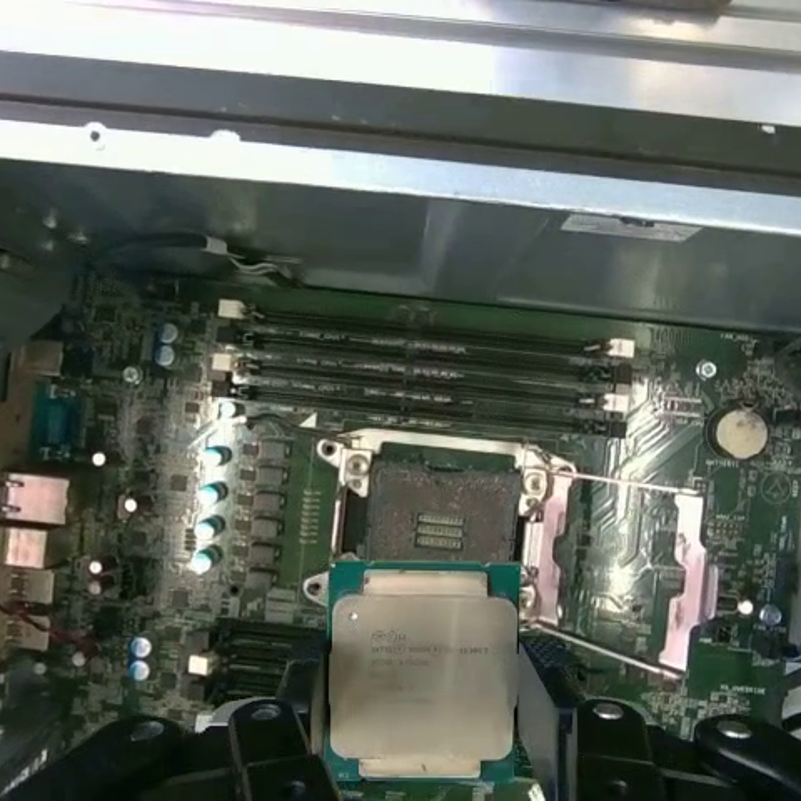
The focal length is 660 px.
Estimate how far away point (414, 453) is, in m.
0.264
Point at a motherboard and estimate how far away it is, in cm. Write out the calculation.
Position in the image: (242, 438)
Edges: (68, 505), (793, 562)
Size in the image = sqrt((793 - 68)**2 + (562 - 505)**2) = 727 px
Physical size ~ 28.5 cm
Depth = focal length * physical size / size in the image = 660 * 28.5 / 727 = 25.9 cm
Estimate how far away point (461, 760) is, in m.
0.153
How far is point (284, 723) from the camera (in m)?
0.106
